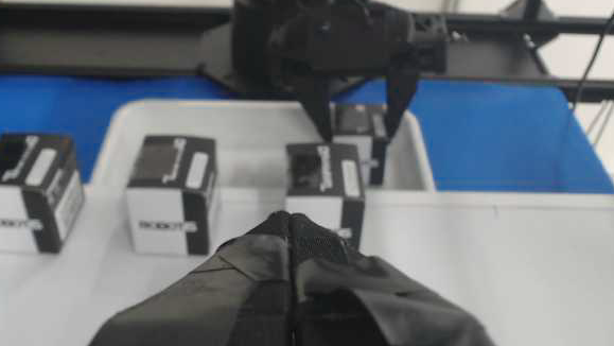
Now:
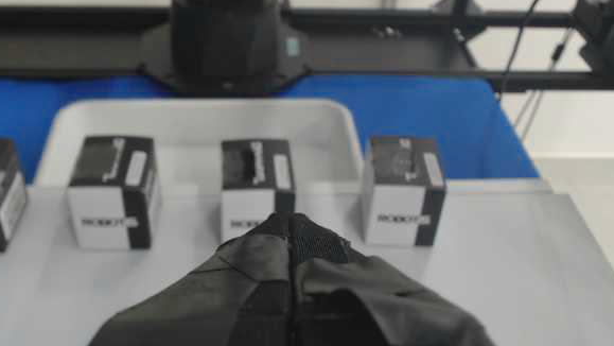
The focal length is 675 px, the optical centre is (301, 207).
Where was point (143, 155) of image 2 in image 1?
[205, 157]
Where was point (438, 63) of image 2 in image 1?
[506, 69]
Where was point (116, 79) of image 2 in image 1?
[175, 79]
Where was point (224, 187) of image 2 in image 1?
[288, 193]
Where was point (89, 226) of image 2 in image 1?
[147, 229]
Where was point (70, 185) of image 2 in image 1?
[129, 185]
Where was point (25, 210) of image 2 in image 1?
[82, 211]
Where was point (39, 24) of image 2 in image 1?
[101, 23]
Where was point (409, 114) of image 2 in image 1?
[478, 122]
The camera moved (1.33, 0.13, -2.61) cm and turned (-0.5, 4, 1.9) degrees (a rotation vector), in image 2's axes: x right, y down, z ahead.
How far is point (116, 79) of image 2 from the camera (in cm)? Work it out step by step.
Match in image 1: (175, 79)
Lens distortion: small
Corrected for the turn = (175, 79) rotated by (0.5, -4, -1.9) degrees = (121, 76)
Shift in x = 121 - 116 = 5 px, too small to triangulate
Depth by eye ≈ 80.1 cm
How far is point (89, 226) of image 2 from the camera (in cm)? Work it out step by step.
Match in image 1: (147, 229)
Lens distortion: small
Corrected for the turn = (147, 229) rotated by (0.5, -4, -1.9) degrees = (97, 229)
Shift in x = 97 - 89 = 8 px, too small to triangulate
Depth by eye ≈ 45.5 cm
